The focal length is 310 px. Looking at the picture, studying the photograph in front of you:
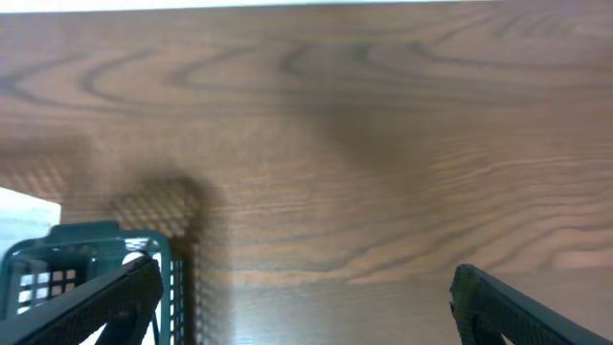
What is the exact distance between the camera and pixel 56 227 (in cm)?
25.3

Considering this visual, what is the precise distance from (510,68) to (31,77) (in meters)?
0.60

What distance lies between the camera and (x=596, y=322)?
0.32 m

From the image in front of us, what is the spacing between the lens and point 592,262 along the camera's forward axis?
337 millimetres

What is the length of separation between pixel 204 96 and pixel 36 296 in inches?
9.82

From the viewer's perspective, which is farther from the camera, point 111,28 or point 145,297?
point 111,28

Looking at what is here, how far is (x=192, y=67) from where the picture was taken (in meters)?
0.38

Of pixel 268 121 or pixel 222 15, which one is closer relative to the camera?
pixel 268 121

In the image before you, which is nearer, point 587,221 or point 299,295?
point 299,295

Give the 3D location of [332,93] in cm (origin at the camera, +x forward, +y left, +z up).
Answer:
(37.9, -3.6, 9.5)

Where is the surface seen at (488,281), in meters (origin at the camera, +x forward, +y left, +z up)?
(0.079, -0.047, -0.028)

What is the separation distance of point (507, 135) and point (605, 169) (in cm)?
11.9

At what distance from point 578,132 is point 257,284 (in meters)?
0.42

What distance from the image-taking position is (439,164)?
36.1cm

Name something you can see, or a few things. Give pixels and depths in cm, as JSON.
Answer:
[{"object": "green container", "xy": [59, 261], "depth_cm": 28.2}]

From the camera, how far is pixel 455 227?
0.34m

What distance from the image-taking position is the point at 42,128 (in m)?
0.36

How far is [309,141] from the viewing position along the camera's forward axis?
363mm
